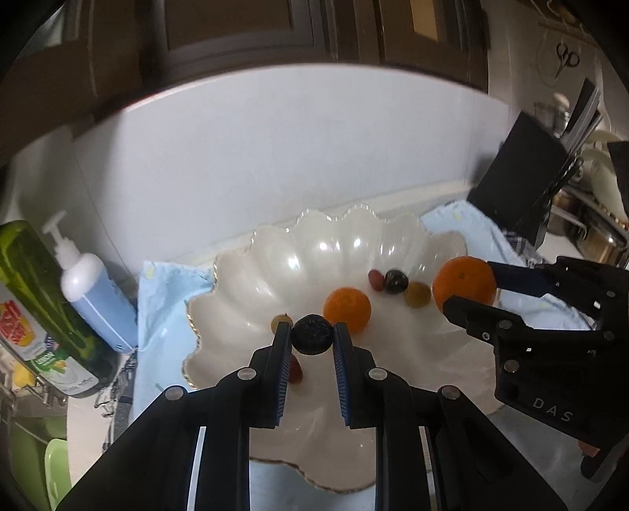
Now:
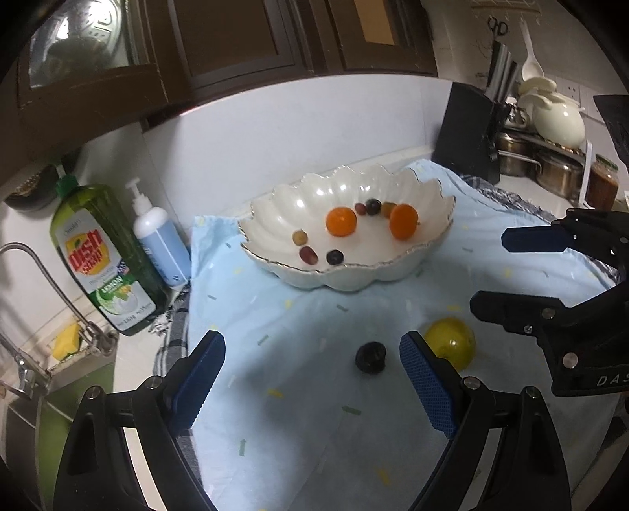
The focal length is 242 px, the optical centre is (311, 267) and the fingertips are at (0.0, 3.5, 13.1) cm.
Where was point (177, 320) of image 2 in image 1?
[120, 415]
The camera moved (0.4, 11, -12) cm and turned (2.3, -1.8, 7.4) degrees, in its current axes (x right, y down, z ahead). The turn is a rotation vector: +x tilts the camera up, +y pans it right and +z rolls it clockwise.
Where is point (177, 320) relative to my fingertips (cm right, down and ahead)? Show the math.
In image 1: (120, 415)
Lens distortion: too large to triangulate
Depth ~ 27.1 cm
Right of the camera ~ -17.2 cm
Down from the camera ~ 6.8 cm
From the fingertips = (right, down, depth) - fingertips = (-17.2, 6.8, 27.1) - (0.0, 3.5, 13.1) = (-17.2, 3.3, 14.0) cm
Is that point where the fingertips would close? no
